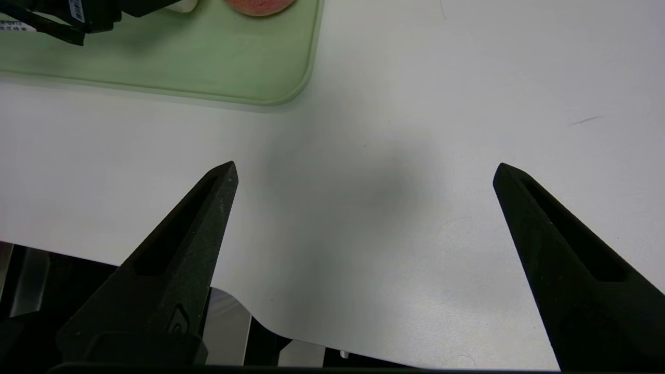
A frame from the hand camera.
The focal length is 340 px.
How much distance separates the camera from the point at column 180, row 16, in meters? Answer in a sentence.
Measured from the camera, the point at column 180, row 16 is 0.279 m away.
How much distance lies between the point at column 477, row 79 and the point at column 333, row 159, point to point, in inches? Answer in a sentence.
The actual distance between the point at column 477, row 79 and the point at column 333, row 159 is close to 4.7 in.
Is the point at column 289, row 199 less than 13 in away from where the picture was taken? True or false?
True.
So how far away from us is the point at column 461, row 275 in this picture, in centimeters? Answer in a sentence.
Seen from the camera, the point at column 461, row 275 lies at a depth of 23.3 cm.
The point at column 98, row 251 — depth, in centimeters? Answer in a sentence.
The point at column 98, row 251 appears at a camera distance of 27.6 cm.
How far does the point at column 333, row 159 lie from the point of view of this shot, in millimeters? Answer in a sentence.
Relative to the camera, the point at column 333, row 159 sits at a depth of 253 mm.
